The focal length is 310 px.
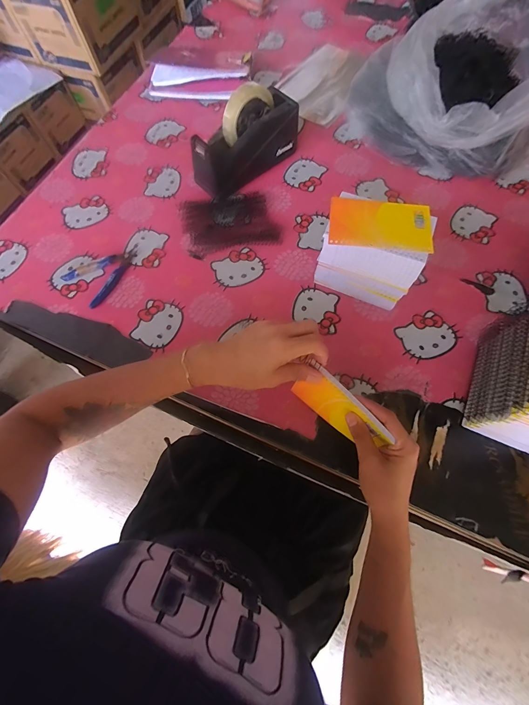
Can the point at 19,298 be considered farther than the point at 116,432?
No

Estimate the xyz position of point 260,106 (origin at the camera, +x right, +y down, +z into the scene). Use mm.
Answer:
(-8, -427, 545)

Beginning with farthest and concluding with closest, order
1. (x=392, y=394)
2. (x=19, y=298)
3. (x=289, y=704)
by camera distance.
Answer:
(x=19, y=298)
(x=392, y=394)
(x=289, y=704)

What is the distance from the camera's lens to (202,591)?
25.6 centimetres

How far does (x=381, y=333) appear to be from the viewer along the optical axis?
1.597 feet

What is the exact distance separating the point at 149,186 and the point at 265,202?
0.765 feet

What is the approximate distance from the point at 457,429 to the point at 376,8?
1.109m

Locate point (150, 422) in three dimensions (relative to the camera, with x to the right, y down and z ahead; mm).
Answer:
(-480, 293, 1322)

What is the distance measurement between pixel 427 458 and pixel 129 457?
47.50 inches

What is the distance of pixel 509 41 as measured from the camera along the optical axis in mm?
562

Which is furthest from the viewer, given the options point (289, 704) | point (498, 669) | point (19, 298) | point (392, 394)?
point (498, 669)

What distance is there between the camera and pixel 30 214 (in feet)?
1.937

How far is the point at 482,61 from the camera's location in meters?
0.537

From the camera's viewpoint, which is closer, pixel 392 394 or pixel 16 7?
pixel 392 394

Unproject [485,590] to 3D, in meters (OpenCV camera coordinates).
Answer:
(0.761, 0.818, 1.083)

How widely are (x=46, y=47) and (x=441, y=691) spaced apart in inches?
123.53

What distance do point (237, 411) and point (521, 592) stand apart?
143.5cm

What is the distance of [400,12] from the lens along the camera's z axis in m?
0.828

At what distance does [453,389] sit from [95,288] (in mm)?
581

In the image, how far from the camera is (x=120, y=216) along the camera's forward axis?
58.5 centimetres

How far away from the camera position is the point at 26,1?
1.388 metres

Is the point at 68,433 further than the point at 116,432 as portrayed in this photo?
No

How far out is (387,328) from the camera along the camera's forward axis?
0.489 m
